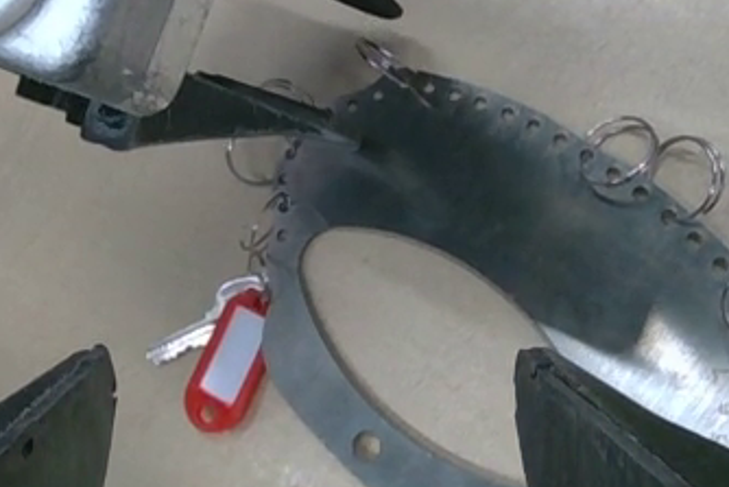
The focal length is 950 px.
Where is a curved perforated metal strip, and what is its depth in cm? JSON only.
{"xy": [461, 177], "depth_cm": 29.2}
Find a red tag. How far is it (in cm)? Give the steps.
Position in the image: (230, 370)
Edge pixels: (203, 428), (265, 296)
Size in pixels = √((265 - 203)² + (428 - 296)²) = 146 px
Actual size ≈ 4.8 cm
Depth = focal length × actual size / size in pixels = 950 × 4.8 / 146 = 31.2 cm
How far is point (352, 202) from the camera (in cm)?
30.9
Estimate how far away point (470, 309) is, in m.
0.282
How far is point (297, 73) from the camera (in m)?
0.334
